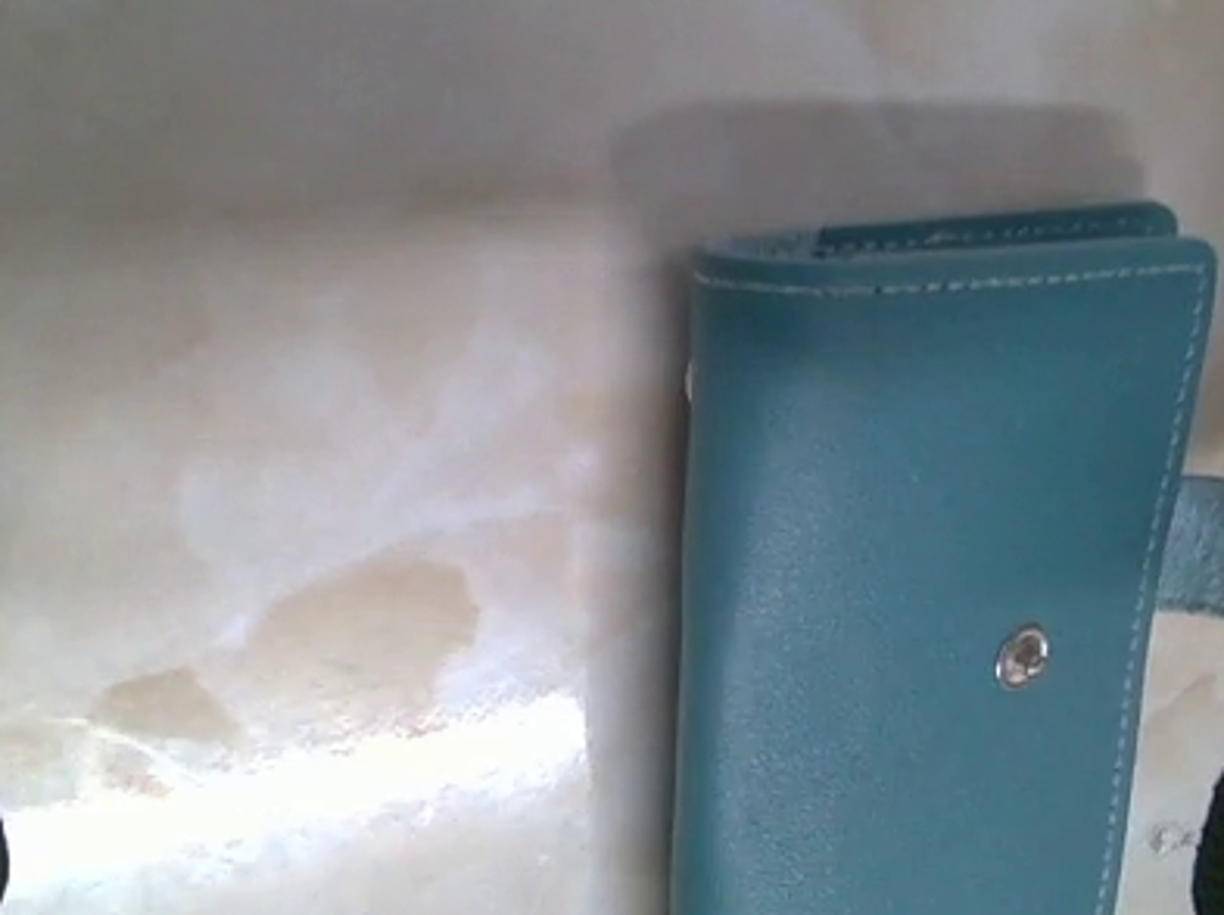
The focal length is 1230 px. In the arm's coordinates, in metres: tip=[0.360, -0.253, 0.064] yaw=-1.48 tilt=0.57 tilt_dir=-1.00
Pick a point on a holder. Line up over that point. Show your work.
Holder: pixel (923, 648)
Going straight down, the gripper lands at: (384, 611)
Offset right in the picture ~ 0.061 m
Offset up in the picture ~ -0.010 m
Picture right, in the arm's axes = (cos(yaw), sin(yaw)) = (cos(-1.48), sin(-1.48)) = (0.091, -0.996)
Picture up, in the arm's axes = (-sin(yaw), cos(yaw)) = (0.996, 0.091)
Move = offset right * picture right + offset up * picture up = 0.061 * (0.091, -0.996) + (-0.010) * (0.996, 0.091) = (-0.004, -0.062) m
New position = tip + move = (0.360, -0.253) + (-0.004, -0.062) = (0.356, -0.315) m
Distance to move = sqrt((-0.004)**2 + (-0.062)**2) = 0.062 m
Lined up before the move (within 0.02 m)? 0.062 >= 0.02, so no
